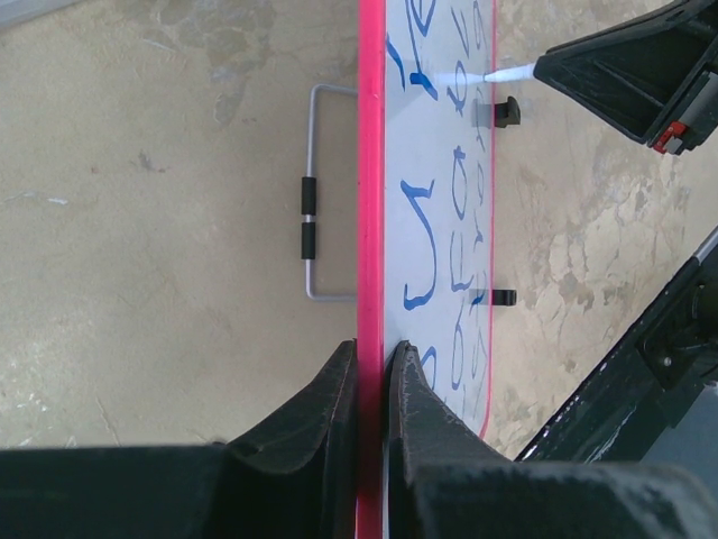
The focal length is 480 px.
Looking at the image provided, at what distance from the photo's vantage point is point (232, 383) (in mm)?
336

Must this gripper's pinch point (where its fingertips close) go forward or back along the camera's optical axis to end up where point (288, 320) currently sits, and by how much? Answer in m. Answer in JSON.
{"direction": "forward", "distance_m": 0.200}

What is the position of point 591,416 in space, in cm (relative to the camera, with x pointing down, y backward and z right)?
(14.2, -44.5, 22.6)

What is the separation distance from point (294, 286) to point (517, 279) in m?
0.197

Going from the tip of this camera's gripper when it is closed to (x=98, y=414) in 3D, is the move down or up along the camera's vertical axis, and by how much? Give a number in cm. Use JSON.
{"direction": "down", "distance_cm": 6.4}

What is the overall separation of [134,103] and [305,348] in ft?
0.633

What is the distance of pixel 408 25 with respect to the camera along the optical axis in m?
0.147

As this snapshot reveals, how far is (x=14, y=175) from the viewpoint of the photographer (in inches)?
11.48

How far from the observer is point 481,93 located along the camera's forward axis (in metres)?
0.292

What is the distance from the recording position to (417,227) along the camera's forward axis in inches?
6.25

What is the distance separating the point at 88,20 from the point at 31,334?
0.188 m

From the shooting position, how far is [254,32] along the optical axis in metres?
0.333

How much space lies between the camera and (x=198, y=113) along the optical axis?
32.3 centimetres

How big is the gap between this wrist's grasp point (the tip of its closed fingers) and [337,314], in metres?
0.212

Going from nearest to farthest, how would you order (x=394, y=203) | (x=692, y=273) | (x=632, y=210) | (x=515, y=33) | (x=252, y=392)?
(x=394, y=203) < (x=252, y=392) < (x=515, y=33) < (x=632, y=210) < (x=692, y=273)

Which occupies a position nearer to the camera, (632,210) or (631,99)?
(631,99)

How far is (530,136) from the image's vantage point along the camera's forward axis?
0.415 metres

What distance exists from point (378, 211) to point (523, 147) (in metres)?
0.333

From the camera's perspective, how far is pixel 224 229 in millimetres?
331

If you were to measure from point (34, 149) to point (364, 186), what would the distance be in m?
0.257

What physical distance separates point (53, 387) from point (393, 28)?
289mm

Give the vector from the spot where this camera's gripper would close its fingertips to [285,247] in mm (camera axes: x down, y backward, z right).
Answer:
(-41, -197, -57)

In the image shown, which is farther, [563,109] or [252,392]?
[563,109]

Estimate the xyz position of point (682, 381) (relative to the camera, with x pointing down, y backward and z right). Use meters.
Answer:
(0.121, -0.485, 0.349)

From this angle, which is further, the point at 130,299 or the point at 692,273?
the point at 692,273

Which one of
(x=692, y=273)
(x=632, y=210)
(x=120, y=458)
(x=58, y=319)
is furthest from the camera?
(x=692, y=273)

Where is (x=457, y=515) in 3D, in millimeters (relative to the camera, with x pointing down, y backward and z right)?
(16, -31, 6)
